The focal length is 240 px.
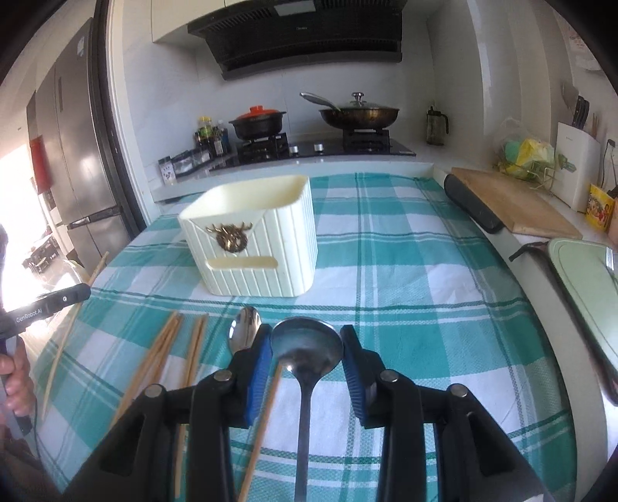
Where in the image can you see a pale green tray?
[587, 278]

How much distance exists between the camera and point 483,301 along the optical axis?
0.25m

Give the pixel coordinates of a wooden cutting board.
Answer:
(510, 204)

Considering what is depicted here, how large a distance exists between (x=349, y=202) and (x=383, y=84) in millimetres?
885

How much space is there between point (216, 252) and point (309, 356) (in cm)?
21.6

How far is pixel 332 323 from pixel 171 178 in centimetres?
90.7

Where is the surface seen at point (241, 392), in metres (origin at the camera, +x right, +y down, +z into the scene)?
(-0.021, 0.040, 0.067)

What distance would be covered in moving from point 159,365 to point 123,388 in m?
0.07

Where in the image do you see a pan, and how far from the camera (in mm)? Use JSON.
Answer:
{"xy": [359, 114], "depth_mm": 688}

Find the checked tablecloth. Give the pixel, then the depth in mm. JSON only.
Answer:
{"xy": [405, 309], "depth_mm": 266}

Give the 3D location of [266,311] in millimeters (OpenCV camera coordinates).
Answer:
(-49, 56, 294)

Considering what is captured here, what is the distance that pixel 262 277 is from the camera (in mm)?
294

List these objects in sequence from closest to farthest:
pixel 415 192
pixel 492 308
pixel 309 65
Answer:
pixel 492 308 < pixel 415 192 < pixel 309 65

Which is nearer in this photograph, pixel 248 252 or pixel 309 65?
pixel 248 252

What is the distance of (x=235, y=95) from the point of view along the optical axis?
100.1 cm

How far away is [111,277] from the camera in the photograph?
41.2 cm

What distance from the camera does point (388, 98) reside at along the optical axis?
917mm

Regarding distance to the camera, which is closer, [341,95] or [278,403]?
[278,403]

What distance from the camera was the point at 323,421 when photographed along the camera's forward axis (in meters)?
0.18

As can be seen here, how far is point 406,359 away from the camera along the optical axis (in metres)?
0.21

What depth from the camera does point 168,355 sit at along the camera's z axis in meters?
0.25

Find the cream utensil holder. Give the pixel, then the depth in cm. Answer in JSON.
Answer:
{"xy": [251, 247], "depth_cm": 26.6}

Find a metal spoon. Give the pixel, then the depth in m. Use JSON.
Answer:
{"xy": [306, 341], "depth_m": 0.106}
